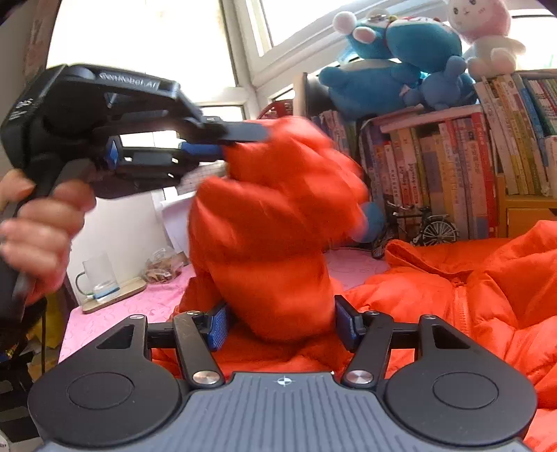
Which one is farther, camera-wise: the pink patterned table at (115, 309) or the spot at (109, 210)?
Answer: spot at (109, 210)
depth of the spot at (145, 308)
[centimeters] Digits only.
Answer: 40.5
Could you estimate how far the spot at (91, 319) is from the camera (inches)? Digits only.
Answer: 15.0
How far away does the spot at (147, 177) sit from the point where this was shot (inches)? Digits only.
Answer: 6.9
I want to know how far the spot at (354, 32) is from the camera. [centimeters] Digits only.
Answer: 34.6
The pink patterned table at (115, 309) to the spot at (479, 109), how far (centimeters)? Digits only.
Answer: 73.9
